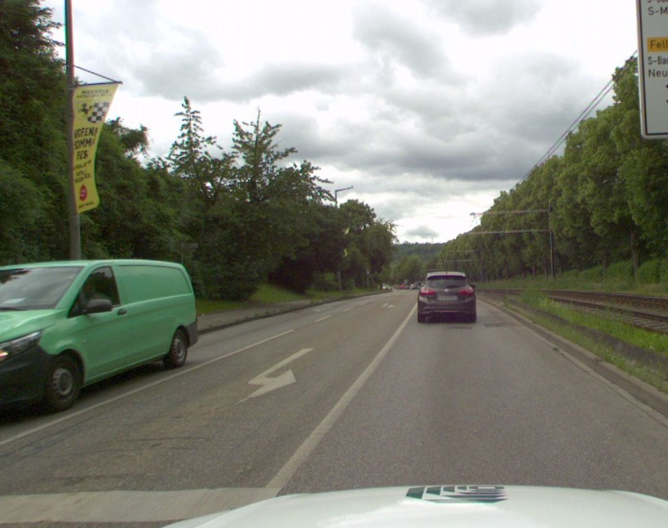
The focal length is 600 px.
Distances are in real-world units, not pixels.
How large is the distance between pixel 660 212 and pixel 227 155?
24110 millimetres

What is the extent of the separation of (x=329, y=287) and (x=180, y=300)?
51812 mm

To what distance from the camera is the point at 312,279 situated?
50.1m

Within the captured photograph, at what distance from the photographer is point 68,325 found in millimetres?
8271

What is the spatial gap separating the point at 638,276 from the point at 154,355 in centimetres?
3611

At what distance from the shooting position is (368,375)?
28.2ft

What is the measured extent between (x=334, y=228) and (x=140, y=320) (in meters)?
38.4

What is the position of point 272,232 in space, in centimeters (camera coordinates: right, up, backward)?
(-278, 157, -3121)

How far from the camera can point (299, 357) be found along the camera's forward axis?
11041mm

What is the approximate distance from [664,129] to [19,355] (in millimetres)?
8532

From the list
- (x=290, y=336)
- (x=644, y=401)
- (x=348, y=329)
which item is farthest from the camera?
(x=348, y=329)

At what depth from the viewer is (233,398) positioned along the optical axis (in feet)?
24.7

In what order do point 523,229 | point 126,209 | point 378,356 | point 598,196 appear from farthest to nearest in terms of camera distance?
1. point 523,229
2. point 598,196
3. point 126,209
4. point 378,356

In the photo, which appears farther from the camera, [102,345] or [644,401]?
[102,345]

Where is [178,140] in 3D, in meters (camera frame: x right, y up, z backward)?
(-7.88, 6.50, -34.03)

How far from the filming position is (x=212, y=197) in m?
36.9

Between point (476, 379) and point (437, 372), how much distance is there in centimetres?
84

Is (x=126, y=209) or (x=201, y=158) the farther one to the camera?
(x=201, y=158)

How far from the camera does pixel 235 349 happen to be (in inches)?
524

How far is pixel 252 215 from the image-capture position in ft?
105

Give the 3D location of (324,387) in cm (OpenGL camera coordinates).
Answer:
(-6, -155, -782)

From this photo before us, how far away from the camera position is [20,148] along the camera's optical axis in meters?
21.5

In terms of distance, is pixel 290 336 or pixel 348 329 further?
pixel 348 329
